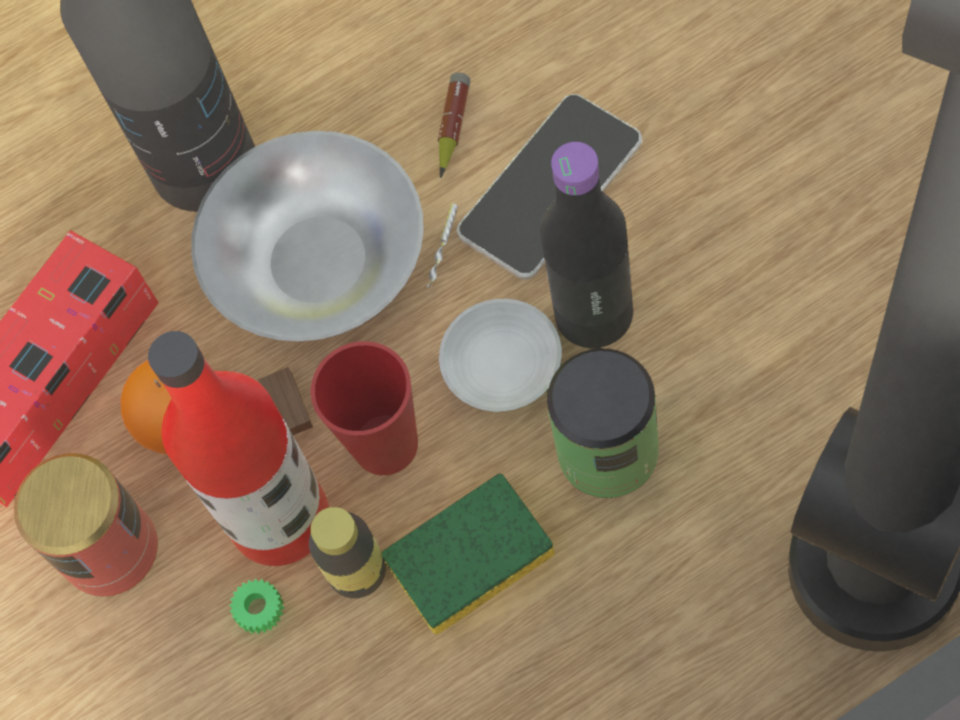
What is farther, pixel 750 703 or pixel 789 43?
pixel 789 43

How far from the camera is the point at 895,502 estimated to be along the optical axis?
1.099 metres

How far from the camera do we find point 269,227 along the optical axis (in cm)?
146.5

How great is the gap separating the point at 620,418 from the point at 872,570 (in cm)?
20.0

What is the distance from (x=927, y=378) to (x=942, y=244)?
4.61 inches

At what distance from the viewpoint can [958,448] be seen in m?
1.039

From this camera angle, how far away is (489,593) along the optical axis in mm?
1316

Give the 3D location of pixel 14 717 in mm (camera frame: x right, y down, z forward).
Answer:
(-334, 257, 1334)

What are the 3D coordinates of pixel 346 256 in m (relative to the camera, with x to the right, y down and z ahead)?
(-0.104, -0.081, 1.449)

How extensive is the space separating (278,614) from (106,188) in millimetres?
394

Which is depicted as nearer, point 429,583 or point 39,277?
point 429,583

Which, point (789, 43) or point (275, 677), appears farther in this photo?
point (789, 43)

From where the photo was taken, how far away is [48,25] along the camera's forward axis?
5.161 feet

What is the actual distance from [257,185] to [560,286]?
0.285 meters

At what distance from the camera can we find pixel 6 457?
1.363 metres

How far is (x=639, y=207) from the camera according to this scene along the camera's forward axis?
1.442 meters

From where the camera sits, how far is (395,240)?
4.712ft
